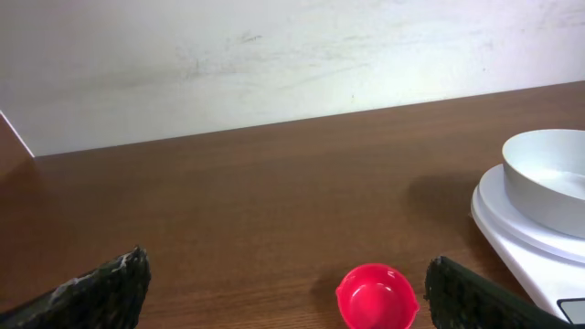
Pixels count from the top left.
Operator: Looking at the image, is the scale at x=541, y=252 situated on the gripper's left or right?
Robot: right
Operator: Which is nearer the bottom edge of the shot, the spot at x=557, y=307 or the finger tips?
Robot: The spot at x=557, y=307.
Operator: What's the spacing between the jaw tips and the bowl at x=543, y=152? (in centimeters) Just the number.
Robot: 33.0
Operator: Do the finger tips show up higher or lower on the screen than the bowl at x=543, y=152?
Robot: Lower.
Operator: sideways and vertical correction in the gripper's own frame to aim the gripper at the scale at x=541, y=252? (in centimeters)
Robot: right by 20.9, then down by 10.2
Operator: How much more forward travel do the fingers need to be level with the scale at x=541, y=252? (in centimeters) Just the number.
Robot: 11.9
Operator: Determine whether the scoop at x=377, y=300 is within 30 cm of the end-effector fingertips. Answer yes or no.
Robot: Yes.
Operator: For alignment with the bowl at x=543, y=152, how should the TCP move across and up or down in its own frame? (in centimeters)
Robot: right by 25.5, then down by 4.7
